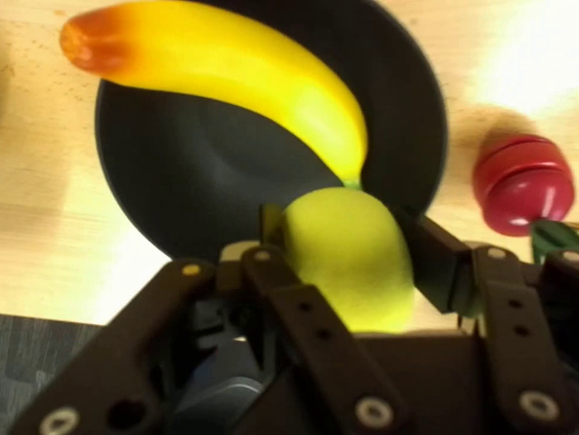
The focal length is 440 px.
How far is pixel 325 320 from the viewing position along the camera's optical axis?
88 mm

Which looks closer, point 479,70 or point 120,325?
point 120,325

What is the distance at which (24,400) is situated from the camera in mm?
2001

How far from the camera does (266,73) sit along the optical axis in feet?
0.643

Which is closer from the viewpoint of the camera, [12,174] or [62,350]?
[12,174]

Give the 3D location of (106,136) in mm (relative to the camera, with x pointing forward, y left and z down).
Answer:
(211, 88, -39)

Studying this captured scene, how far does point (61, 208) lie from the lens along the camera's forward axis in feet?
1.042

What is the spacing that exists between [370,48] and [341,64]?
32 mm

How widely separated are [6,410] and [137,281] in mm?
2256

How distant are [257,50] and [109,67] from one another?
0.212ft

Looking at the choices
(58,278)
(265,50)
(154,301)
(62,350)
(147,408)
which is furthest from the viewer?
(62,350)

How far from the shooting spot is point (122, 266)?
13.70 inches

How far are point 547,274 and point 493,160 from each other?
0.149 meters

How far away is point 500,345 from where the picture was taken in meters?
0.081

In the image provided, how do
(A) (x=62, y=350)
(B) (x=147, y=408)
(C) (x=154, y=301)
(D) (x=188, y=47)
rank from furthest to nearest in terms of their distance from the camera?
(A) (x=62, y=350) → (D) (x=188, y=47) → (C) (x=154, y=301) → (B) (x=147, y=408)

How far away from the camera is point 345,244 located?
0.145 metres

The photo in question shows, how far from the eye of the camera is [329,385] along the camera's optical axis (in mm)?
72

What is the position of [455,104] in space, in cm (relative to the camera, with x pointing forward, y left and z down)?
(26.4, -9.7, -6.7)

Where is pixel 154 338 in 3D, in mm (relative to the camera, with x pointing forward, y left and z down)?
(91, 28, 25)

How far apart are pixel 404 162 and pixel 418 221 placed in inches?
3.65

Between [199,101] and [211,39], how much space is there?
8.9 cm

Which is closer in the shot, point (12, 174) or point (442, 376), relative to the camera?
point (442, 376)

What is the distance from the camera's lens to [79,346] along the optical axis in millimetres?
1758
